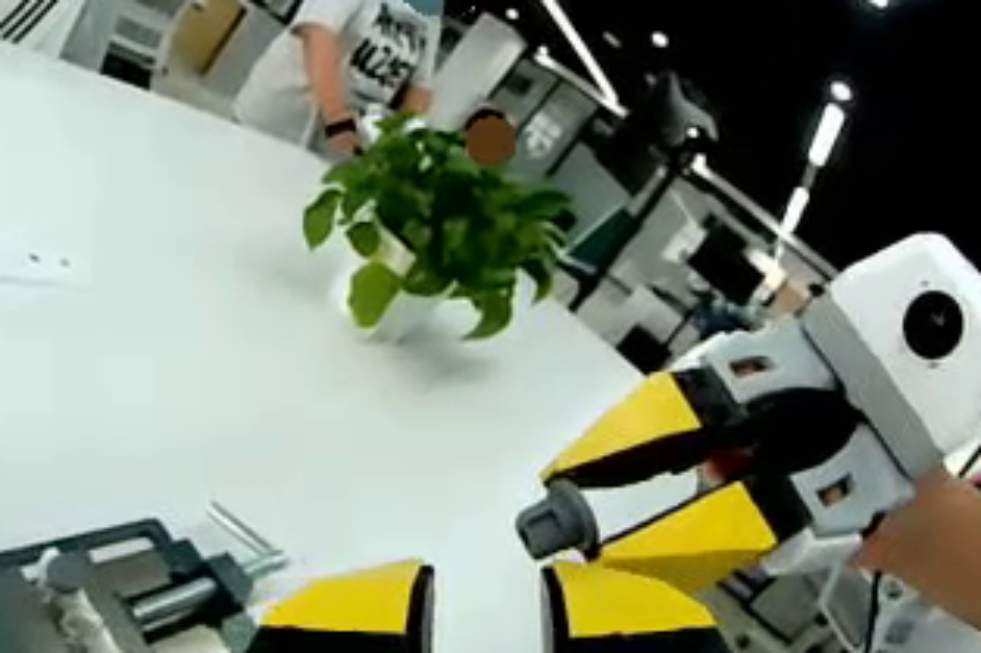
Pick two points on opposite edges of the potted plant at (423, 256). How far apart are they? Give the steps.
True size ≈ 21.7 cm
Edges: (393, 315), (473, 163)
Apparent size = √((473 − 393)² + (315 − 163)²) = 172 px
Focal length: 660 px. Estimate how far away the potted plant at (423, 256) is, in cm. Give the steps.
Depth = focal length × true size ÷ apparent size = 660 × 21.7 ÷ 172 = 83.3 cm
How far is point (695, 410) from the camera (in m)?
0.175
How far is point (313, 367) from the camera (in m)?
0.697
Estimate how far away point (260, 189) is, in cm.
109.2
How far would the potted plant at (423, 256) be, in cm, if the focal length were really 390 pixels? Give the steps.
Depth = focal length × true size ÷ apparent size = 390 × 21.7 ÷ 172 = 49.2 cm
